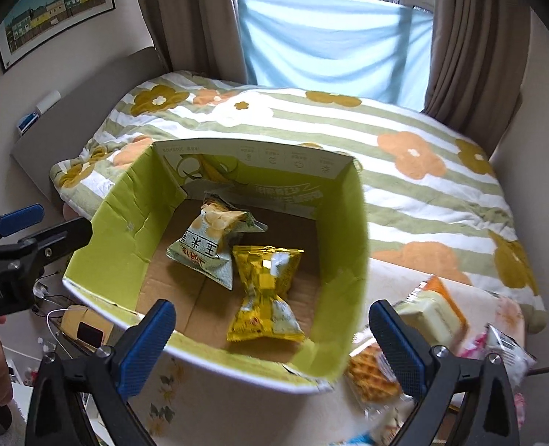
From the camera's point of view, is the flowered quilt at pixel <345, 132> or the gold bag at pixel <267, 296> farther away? Looks like the flowered quilt.
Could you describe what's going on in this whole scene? An open box holding two packets sits on a table with a floral covering, and more packets are piled to its right. Behind it is a bed with a striped, flowered cover beside a curtained window. Blue and black gripper parts show at the edges of the view.
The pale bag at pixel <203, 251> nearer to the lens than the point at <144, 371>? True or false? False.
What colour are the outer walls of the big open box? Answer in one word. Green
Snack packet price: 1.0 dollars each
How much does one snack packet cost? 1.0 dollars
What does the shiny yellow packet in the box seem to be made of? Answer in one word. Plastic
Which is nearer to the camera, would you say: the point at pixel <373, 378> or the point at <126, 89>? The point at pixel <373, 378>, I think.
